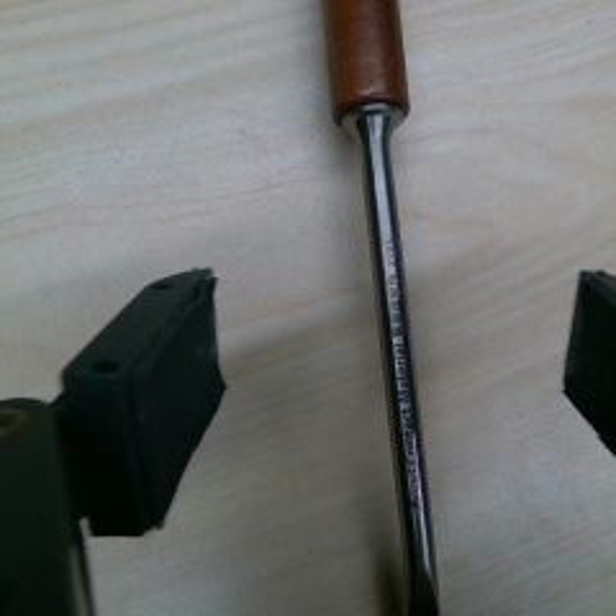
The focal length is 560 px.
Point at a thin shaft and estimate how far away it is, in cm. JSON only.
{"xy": [373, 121], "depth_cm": 12.0}
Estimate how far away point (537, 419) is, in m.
0.14
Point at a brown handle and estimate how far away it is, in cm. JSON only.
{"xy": [365, 44], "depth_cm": 11.9}
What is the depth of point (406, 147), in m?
0.14
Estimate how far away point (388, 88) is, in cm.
11.8
